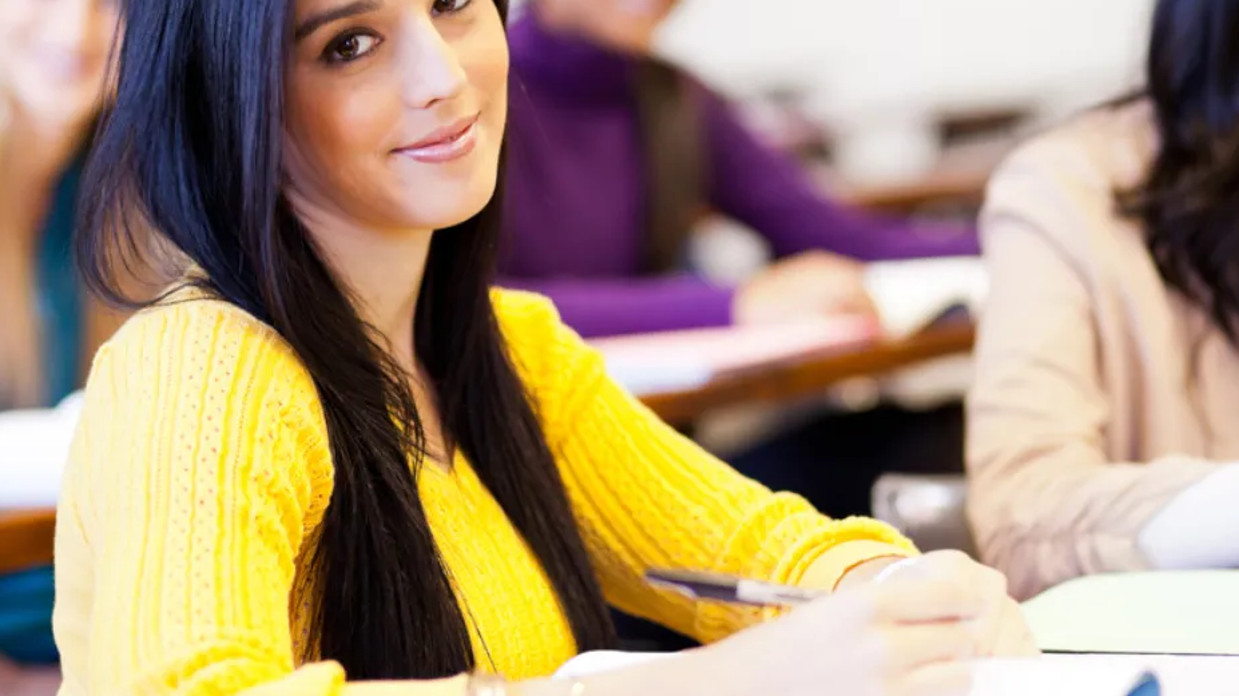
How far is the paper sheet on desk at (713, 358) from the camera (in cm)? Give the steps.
Edges: (605, 363), (871, 336)
Actual size ≈ 19.5 cm
Size in pixels = √((871 − 605)² + (363 − 336)²) = 267 px
Focal length ≈ 3480 px
Depth = focal length × actual size ÷ size in pixels = 3480 × 19.5 ÷ 267 = 254.2 cm
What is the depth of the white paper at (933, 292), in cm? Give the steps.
Edges: (870, 297), (989, 280)
Actual size ≈ 9.5 cm
Size in pixels = √((989 − 870)² + (297 − 280)²) = 120 px
Depth = focal length × actual size ÷ size in pixels = 3480 × 9.5 ÷ 120 = 275.5 cm
